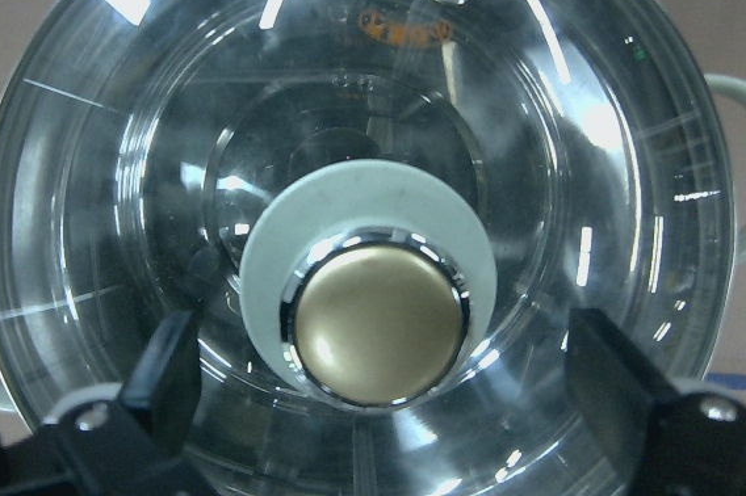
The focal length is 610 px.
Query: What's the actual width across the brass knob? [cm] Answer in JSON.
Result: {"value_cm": 3.8}
